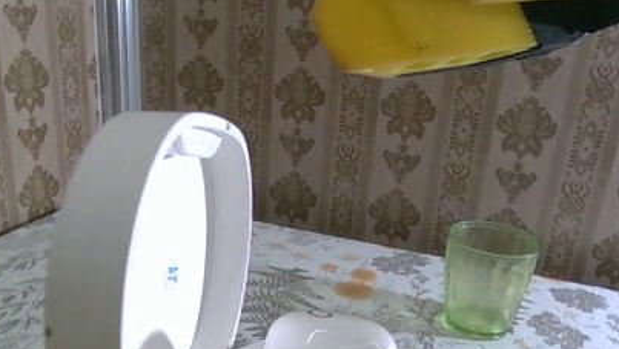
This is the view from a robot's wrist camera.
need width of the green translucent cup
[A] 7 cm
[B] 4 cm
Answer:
A
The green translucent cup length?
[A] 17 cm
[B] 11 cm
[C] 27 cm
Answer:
B
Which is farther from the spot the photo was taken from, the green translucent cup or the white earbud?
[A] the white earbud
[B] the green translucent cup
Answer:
B
